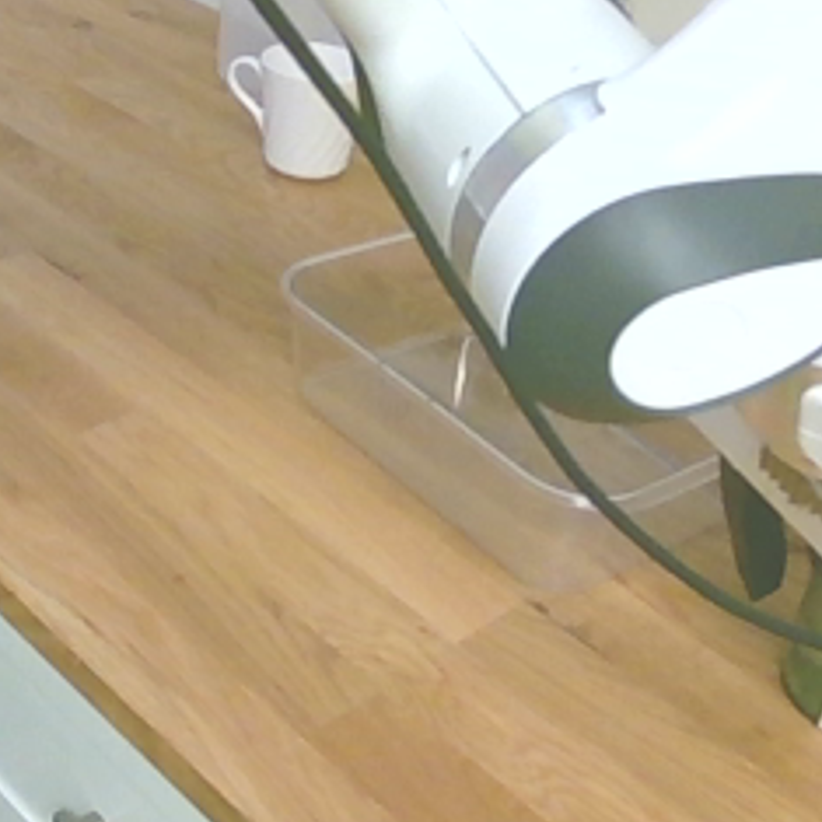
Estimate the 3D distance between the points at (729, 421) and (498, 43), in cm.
20.9
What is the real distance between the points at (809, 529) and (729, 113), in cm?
22.3
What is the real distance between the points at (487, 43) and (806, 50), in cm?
10.6
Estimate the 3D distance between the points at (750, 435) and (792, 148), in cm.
20.1
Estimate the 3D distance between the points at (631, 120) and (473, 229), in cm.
5.5
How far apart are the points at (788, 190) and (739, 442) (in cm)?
21.0
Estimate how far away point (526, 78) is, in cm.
41.2
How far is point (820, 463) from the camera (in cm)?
46.4
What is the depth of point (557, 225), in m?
0.374
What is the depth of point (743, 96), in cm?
36.5
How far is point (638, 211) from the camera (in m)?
0.365
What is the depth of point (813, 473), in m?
0.516
